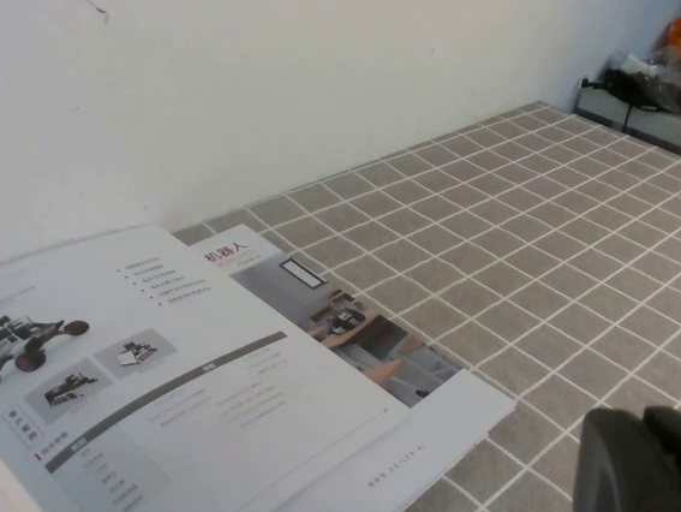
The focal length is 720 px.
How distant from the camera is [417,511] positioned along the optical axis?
1.382 ft

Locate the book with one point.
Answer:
[127, 379]

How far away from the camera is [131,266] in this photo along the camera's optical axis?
55.9cm

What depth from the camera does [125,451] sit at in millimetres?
412

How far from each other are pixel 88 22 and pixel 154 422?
10.37 inches

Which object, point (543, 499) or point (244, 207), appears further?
point (244, 207)

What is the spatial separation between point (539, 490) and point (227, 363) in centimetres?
21.4

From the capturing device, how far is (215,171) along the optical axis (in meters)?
0.640

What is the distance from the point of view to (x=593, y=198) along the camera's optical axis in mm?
797

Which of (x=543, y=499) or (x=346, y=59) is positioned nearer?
(x=543, y=499)

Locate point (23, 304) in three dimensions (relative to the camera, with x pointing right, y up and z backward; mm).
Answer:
(-216, -33, -502)

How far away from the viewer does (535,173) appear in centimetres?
83.5

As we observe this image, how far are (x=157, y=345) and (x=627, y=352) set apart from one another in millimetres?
361

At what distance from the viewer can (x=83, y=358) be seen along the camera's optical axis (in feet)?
1.529

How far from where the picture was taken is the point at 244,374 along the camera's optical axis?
474mm

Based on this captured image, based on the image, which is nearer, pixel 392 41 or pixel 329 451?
pixel 329 451

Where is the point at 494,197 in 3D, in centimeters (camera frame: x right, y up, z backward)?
(16.3, 6.2, -77.1)

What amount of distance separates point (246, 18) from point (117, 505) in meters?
0.376
